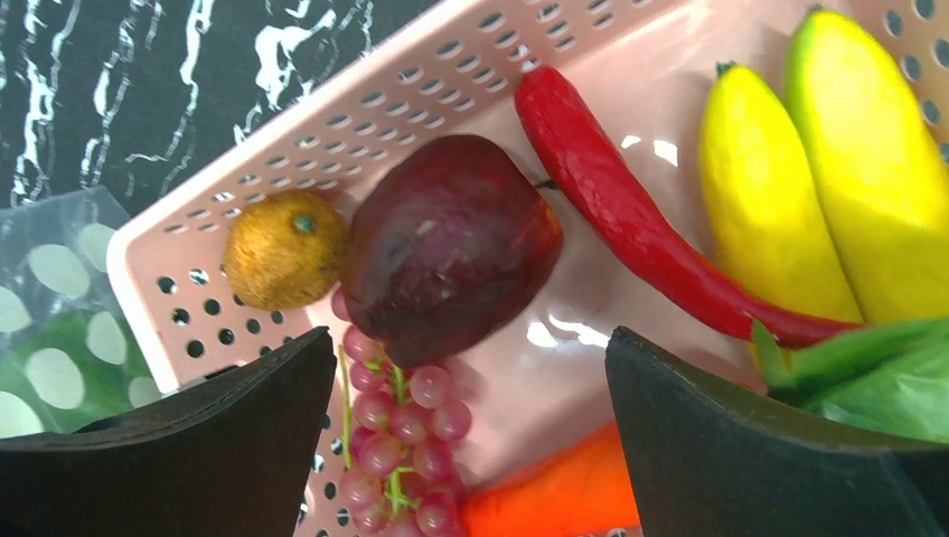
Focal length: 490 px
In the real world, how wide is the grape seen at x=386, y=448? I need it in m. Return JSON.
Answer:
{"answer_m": 0.018}
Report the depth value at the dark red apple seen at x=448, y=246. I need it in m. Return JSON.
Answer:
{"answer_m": 0.155}
